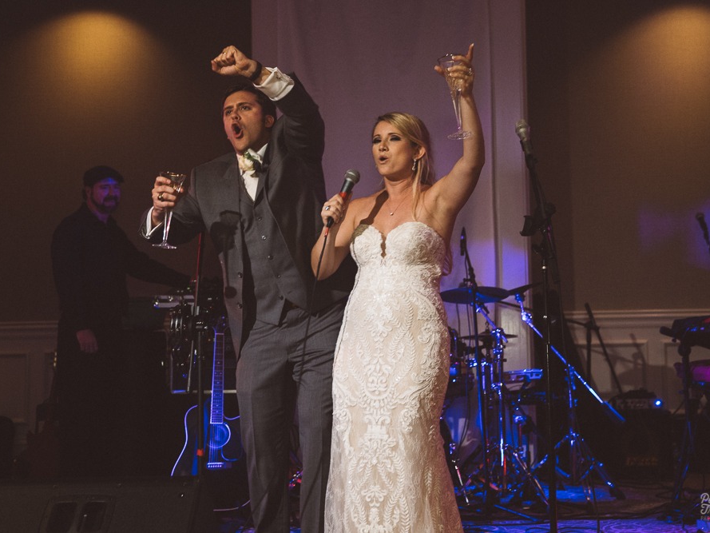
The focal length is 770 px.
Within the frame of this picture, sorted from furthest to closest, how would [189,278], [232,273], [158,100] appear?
[158,100] > [189,278] > [232,273]

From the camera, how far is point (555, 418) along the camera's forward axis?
5567 millimetres

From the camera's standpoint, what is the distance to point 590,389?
5.05 m

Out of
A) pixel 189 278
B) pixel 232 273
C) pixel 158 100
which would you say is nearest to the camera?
pixel 232 273

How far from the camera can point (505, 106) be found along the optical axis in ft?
18.3

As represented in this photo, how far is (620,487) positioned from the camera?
5.40 metres

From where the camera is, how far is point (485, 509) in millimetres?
4498

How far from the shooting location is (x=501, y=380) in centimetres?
483

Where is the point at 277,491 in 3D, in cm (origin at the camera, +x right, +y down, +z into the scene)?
(-30, 87, 297)

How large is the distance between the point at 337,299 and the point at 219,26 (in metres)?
4.11

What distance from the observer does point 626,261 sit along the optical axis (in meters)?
6.40

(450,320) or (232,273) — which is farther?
(450,320)

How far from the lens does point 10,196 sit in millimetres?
6461

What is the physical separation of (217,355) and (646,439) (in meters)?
3.24

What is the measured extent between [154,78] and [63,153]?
986 millimetres

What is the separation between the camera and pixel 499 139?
556 centimetres

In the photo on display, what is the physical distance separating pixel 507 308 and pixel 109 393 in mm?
2781

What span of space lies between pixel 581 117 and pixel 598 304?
1.57 meters

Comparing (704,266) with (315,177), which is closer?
(315,177)

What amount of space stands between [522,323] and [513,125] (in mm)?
1413

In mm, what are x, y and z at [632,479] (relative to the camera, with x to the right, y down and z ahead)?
(2013, 1544, 5577)

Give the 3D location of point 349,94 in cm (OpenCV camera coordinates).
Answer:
(-4, -126, 565)

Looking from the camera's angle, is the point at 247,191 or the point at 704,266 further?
the point at 704,266
